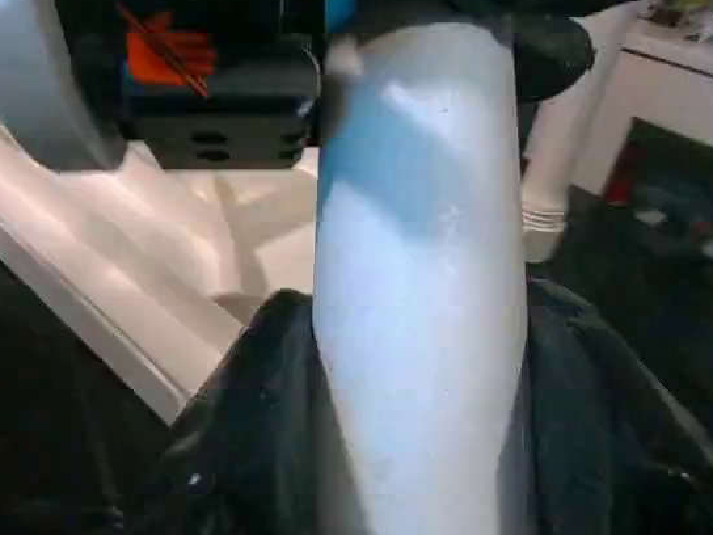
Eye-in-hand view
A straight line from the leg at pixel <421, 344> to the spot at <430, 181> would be 1.0 inches long.
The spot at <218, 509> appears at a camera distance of 2.3 inches.
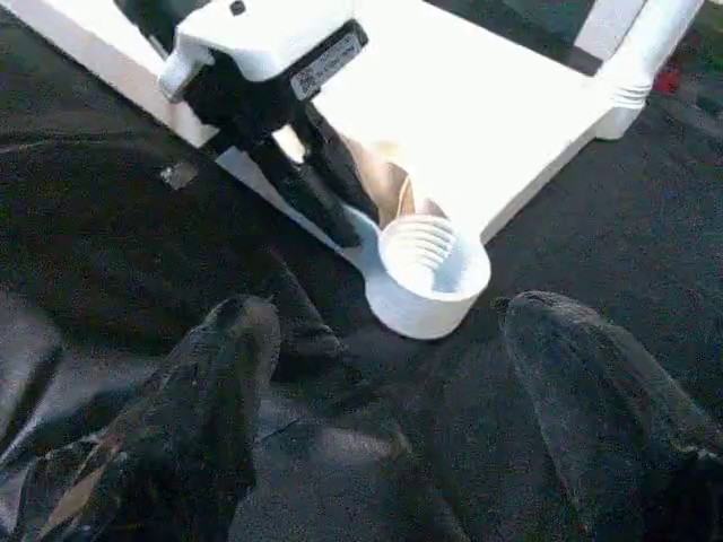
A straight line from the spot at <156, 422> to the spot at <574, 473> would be 2.6 inches long.
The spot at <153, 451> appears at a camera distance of 2.1 inches.
